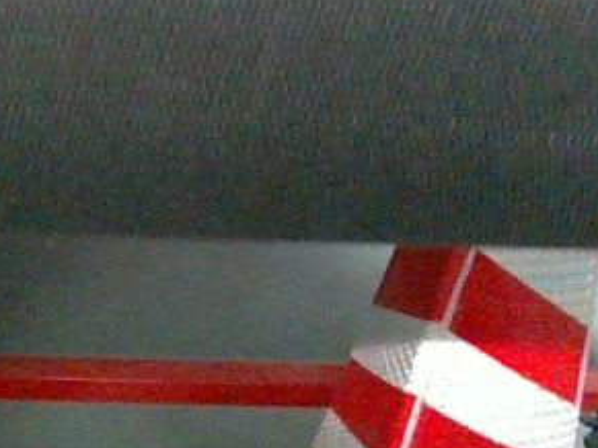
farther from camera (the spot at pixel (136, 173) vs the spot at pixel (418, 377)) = spot at pixel (418, 377)
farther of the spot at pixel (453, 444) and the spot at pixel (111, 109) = spot at pixel (453, 444)
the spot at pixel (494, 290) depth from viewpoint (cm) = 60.2
